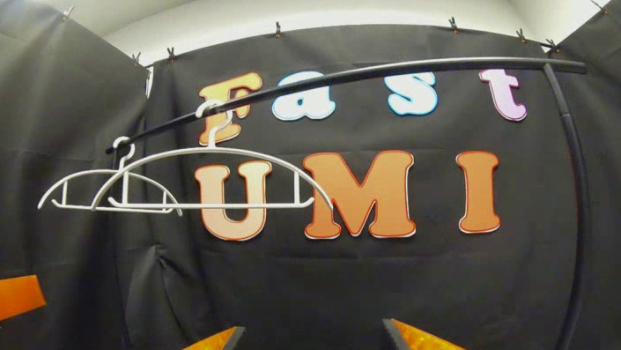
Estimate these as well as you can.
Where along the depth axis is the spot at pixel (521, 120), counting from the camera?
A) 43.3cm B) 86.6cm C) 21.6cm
B
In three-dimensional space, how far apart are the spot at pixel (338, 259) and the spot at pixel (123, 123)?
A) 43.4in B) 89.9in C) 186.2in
A
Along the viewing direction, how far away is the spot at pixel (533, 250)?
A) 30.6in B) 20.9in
A
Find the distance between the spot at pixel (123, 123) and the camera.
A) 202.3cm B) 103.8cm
B
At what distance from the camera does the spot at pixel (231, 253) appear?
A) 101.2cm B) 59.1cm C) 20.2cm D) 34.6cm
A
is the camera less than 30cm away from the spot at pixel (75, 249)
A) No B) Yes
A
